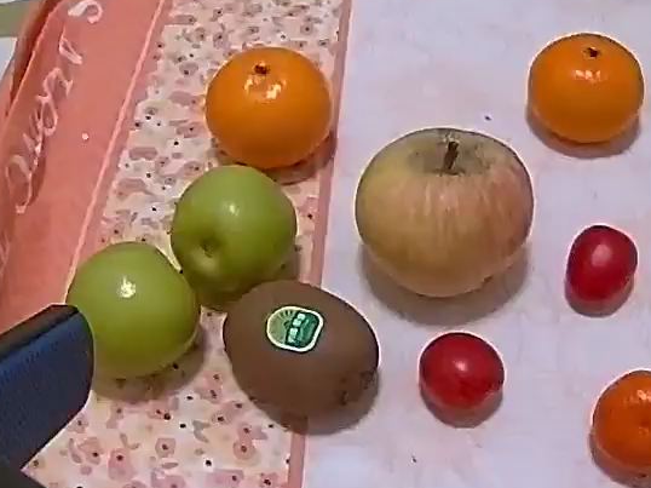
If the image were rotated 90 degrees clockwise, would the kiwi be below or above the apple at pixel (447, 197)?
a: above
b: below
a

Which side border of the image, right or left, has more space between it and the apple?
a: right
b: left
b

